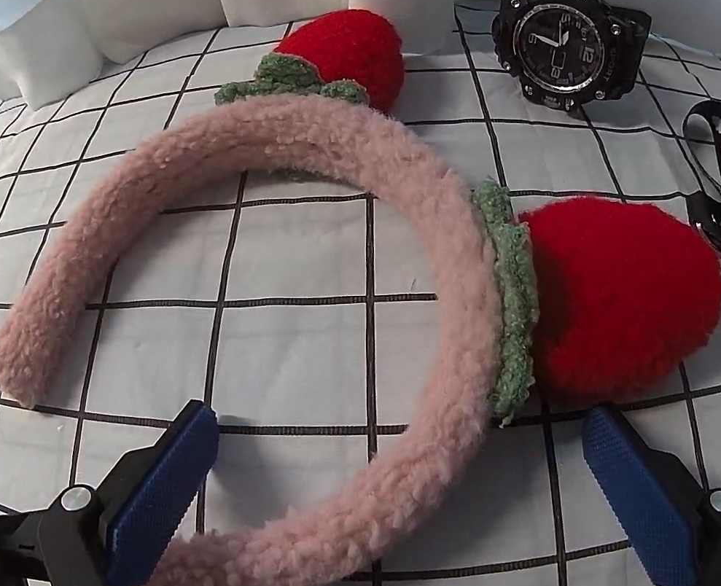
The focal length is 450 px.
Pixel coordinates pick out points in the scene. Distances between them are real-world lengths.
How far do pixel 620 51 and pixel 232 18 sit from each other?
0.205 m

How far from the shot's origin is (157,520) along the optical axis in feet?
0.245

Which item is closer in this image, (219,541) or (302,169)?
(219,541)

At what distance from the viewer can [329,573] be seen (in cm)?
7.7

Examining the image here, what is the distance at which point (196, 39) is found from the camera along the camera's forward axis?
0.727 ft

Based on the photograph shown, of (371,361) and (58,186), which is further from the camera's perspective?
(58,186)

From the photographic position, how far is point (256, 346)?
126mm

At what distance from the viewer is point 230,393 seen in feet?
0.391

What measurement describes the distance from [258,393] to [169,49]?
21.6 centimetres

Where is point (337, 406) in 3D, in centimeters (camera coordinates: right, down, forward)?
(-0.6, 3.0, 11.5)

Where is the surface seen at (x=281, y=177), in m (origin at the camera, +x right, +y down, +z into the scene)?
(-0.029, -0.041, 0.156)

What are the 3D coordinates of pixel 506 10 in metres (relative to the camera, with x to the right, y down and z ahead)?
(0.056, -0.113, 0.146)

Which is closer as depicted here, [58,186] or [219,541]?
[219,541]

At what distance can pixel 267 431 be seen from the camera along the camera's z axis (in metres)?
0.114

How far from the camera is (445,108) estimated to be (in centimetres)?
16.9

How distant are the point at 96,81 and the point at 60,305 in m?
0.173

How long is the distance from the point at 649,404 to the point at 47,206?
9.56 inches

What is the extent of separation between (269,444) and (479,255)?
0.071 m

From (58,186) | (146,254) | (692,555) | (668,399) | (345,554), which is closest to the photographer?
(692,555)

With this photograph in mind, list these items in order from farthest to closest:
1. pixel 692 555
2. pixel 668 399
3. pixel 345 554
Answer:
pixel 668 399
pixel 345 554
pixel 692 555

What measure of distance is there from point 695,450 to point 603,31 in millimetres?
147

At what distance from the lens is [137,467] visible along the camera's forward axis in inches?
3.08

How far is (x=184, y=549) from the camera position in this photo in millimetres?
81
